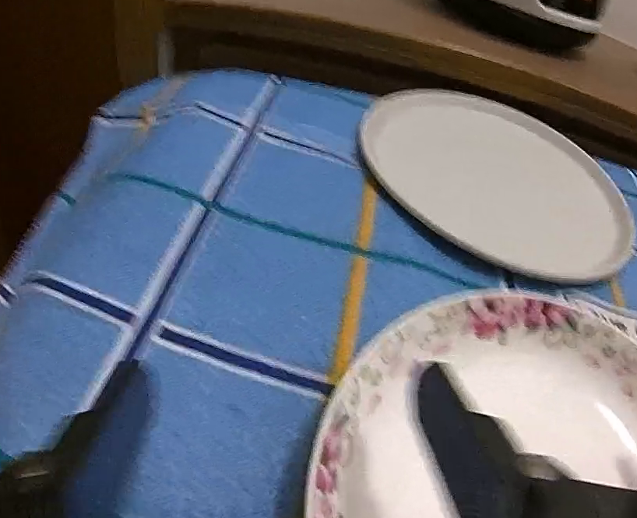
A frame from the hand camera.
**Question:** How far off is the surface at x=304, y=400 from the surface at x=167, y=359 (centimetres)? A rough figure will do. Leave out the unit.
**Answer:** 5

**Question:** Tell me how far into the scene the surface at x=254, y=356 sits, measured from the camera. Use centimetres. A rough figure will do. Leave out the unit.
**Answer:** 18

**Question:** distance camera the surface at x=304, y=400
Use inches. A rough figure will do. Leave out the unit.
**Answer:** 7

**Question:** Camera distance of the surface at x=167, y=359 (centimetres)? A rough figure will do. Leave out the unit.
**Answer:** 17

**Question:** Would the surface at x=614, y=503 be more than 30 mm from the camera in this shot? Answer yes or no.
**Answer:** yes

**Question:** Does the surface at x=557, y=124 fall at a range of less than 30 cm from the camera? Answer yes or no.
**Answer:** no

